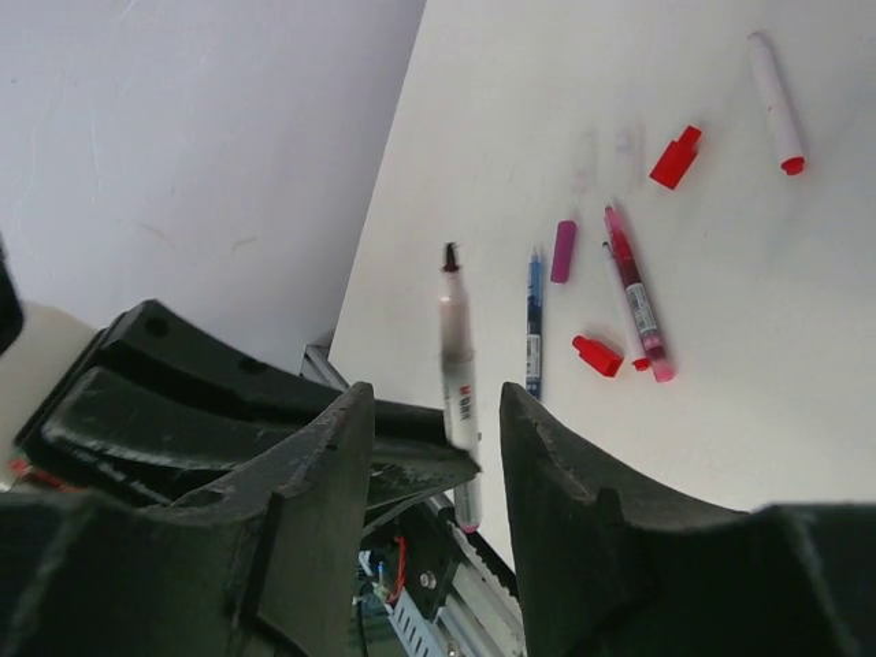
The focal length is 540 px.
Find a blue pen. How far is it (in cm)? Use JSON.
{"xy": [534, 294], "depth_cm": 38.2}
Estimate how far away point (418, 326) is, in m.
0.516
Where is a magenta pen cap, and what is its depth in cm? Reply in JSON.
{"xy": [564, 247], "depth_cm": 36.4}
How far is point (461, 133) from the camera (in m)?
0.496
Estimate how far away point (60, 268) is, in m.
0.566
